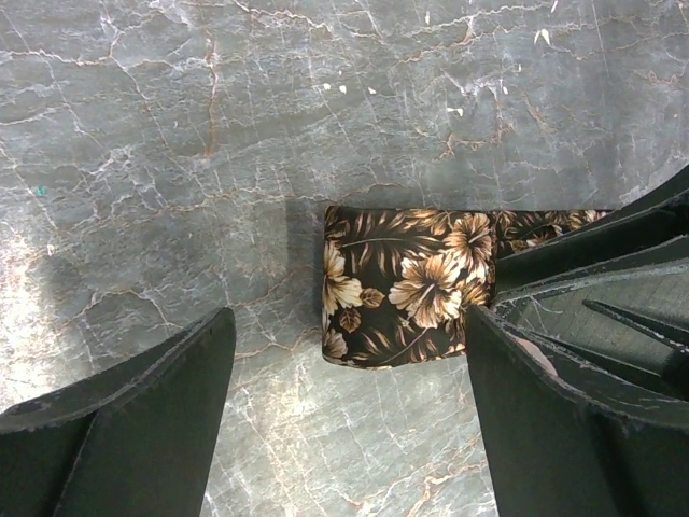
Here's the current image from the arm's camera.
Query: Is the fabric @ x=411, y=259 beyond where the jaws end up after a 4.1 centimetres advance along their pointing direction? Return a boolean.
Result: false
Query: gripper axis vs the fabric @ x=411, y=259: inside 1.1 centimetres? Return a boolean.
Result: false
